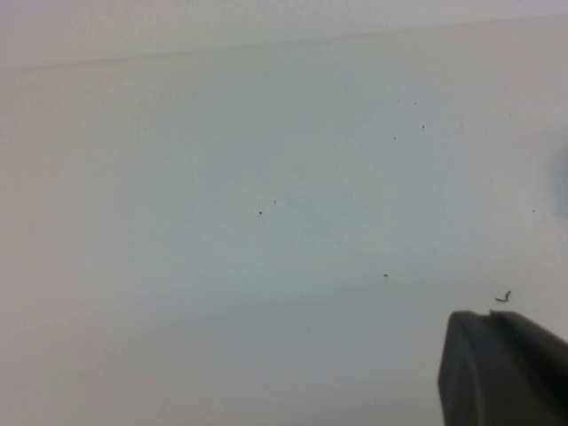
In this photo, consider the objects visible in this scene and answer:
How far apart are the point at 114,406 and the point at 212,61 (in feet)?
1.241

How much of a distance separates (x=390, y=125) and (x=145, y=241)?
216mm

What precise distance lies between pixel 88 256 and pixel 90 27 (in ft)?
0.968

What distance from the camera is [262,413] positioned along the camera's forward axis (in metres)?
0.259

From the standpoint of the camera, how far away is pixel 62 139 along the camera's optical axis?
1.500 feet

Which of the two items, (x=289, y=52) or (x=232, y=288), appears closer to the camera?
(x=232, y=288)

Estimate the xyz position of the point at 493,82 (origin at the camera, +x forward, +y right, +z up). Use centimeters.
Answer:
(47.9, 18.2, 12.0)

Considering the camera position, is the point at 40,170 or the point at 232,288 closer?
the point at 232,288

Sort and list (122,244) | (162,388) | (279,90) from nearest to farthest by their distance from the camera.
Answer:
(162,388) < (122,244) < (279,90)

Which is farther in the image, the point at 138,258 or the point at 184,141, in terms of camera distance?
the point at 184,141

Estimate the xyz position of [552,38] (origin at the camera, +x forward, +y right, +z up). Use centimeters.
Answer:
(53.6, 26.2, 17.7)

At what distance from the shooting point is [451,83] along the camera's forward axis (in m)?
0.483

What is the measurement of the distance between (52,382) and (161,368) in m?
0.056

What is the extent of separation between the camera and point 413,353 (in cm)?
27.8

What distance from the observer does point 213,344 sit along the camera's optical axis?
0.950 ft

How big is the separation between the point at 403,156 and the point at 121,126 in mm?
240

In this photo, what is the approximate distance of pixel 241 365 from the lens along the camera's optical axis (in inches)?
10.98

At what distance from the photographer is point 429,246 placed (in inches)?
13.15

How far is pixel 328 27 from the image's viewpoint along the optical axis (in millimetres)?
566

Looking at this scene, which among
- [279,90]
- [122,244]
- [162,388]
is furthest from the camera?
[279,90]

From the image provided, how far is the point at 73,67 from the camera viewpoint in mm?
560

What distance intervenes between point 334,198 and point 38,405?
216 millimetres

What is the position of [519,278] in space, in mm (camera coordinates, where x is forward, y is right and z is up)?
(311, 133, -34)
